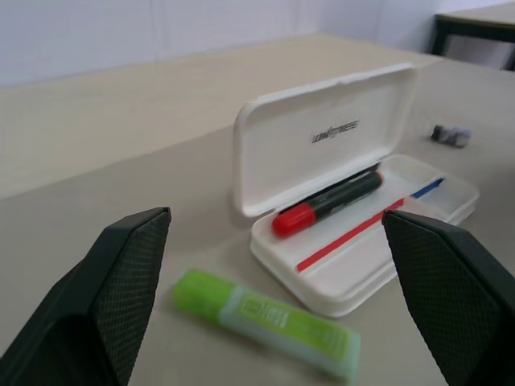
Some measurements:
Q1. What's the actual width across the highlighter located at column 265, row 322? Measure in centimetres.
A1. around 2.3 centimetres

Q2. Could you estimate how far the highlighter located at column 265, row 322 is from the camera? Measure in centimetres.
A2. around 17.3 centimetres

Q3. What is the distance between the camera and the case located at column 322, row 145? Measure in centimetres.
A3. around 23.4 centimetres

